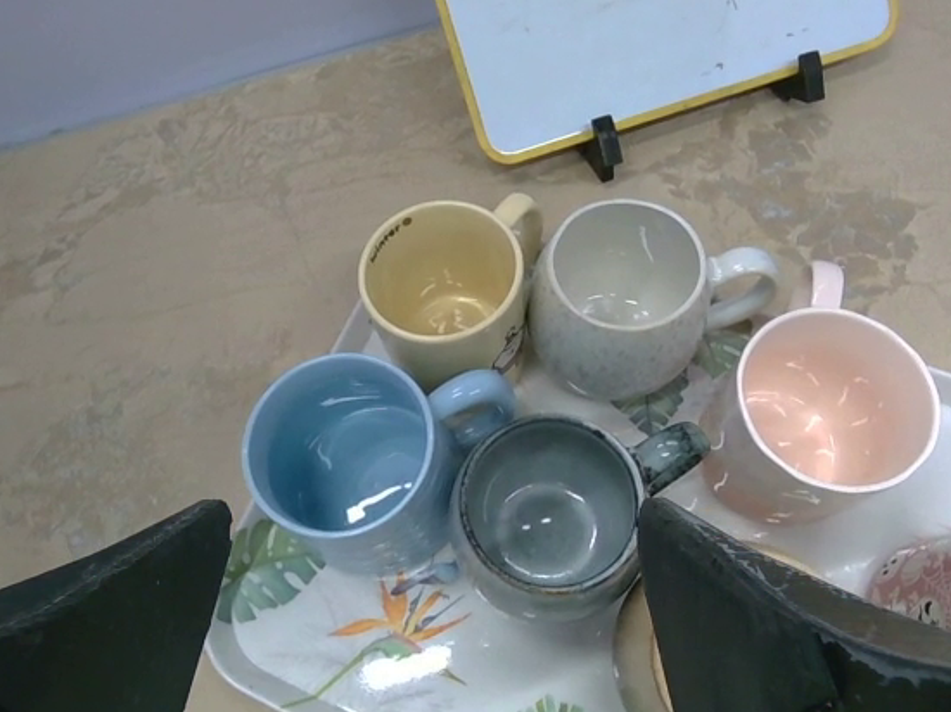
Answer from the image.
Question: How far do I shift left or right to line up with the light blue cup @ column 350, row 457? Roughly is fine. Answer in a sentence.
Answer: With respect to the gripper tips, the lateral displacement of the light blue cup @ column 350, row 457 is 6 cm to the left.

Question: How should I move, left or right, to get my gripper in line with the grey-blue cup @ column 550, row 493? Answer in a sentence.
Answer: Relative to the gripper, the grey-blue cup @ column 550, row 493 is on the right.

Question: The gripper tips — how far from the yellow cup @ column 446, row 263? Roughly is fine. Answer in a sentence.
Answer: Right now, the yellow cup @ column 446, row 263 is 24 cm from the gripper tips.

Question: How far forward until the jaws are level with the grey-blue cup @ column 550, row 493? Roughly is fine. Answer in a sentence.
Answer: The approach depth from the fingertips to the grey-blue cup @ column 550, row 493 is about 13 cm.

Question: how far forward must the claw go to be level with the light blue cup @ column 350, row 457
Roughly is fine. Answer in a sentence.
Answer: The approach-axis offset between the TCP and the light blue cup @ column 350, row 457 is 15 cm.

